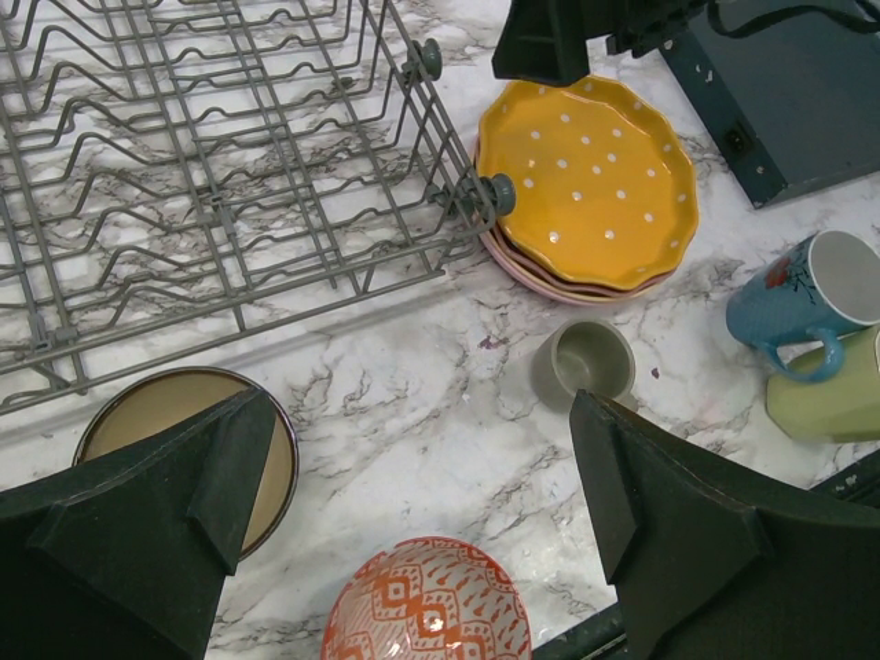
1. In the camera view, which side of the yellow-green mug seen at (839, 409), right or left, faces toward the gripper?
Left.
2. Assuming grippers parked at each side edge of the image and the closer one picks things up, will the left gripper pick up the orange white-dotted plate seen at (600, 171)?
No.
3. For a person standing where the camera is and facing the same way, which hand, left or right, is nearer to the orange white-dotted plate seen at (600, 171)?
Right.
